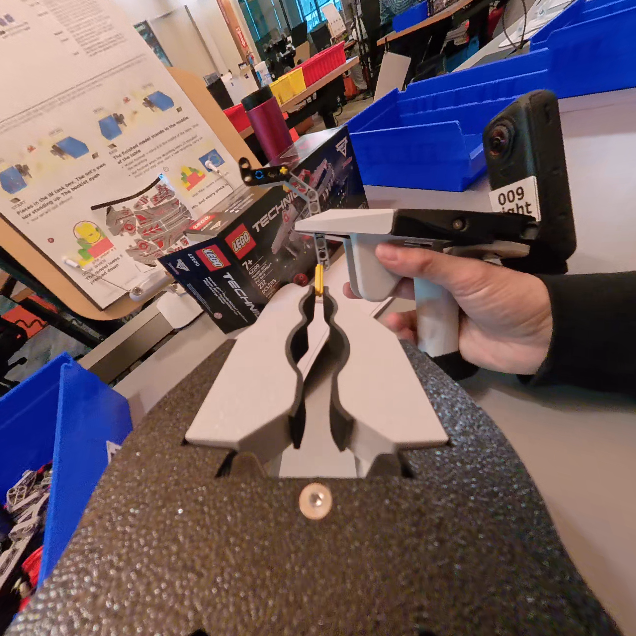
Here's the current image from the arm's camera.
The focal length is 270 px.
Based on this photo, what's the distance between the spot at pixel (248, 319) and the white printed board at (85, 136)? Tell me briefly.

roughly 31.6 cm

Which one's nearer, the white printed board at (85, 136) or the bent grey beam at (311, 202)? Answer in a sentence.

The bent grey beam is nearer.

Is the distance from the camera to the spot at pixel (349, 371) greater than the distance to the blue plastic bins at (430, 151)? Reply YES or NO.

NO

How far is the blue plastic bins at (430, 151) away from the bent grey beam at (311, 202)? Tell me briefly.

About 32.0 cm.

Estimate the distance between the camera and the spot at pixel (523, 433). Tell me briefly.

Depth: 19.2 cm.

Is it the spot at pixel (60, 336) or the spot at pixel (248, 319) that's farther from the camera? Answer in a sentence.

It would be the spot at pixel (60, 336).

